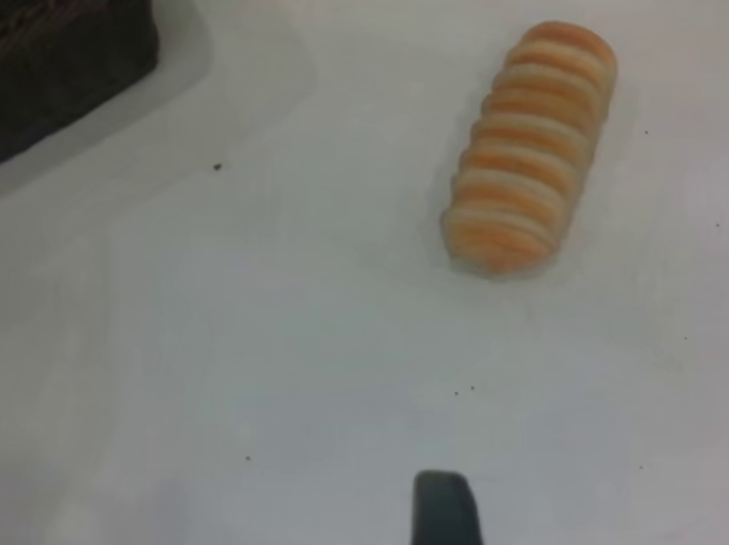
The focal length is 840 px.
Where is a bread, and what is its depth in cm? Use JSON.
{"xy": [525, 160], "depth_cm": 42.2}
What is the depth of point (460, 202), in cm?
42.9
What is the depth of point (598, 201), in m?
0.454
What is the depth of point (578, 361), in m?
0.425
